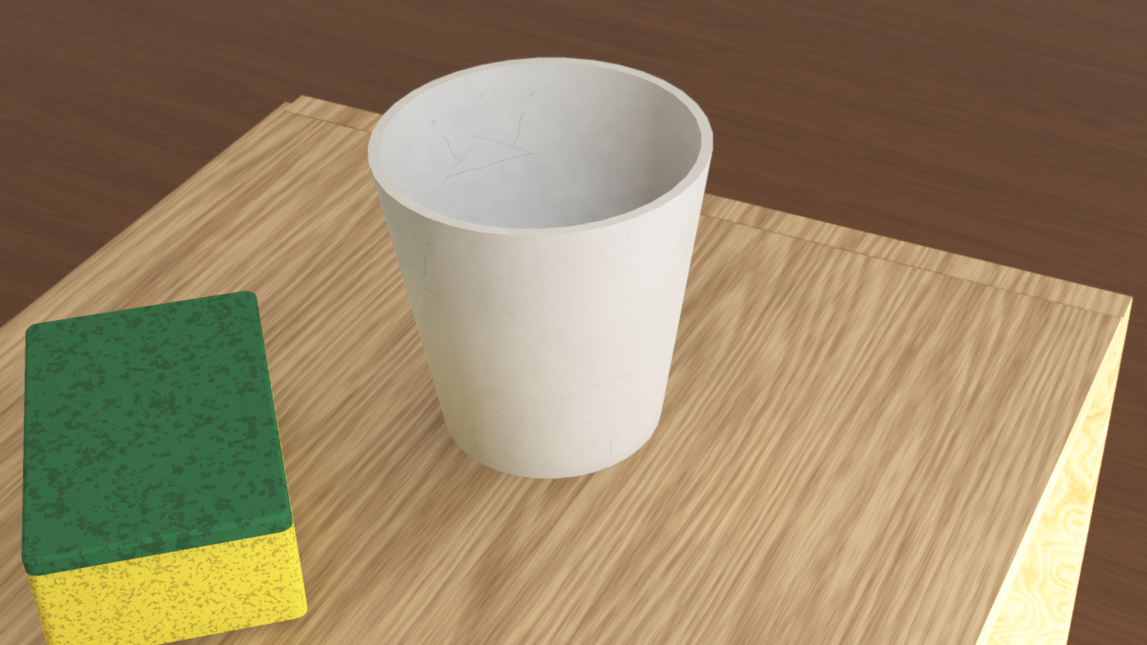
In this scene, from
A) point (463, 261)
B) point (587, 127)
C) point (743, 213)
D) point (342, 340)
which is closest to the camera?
point (463, 261)

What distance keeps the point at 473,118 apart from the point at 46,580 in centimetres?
17.2

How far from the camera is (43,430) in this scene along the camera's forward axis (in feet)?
1.52

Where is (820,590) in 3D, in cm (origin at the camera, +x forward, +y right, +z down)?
(46.0, 6.3, 6.9)

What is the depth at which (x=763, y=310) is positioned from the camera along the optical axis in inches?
21.99

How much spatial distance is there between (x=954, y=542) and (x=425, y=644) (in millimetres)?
141

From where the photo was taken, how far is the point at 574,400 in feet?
1.56

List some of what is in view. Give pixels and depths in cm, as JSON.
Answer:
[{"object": "sponge", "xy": [156, 476], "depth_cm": 44.7}]

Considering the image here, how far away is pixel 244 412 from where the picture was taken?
0.47 metres

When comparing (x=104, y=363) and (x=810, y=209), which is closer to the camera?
(x=104, y=363)

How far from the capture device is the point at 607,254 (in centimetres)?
44.2

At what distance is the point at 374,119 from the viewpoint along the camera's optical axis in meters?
0.66

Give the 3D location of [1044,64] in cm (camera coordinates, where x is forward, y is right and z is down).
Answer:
(199.7, 52.4, -28.8)

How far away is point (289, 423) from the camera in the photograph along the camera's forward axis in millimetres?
521

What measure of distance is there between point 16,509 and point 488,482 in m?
0.13

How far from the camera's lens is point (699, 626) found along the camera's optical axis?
451 mm

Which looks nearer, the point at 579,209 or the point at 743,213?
the point at 579,209

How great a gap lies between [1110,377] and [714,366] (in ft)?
0.42
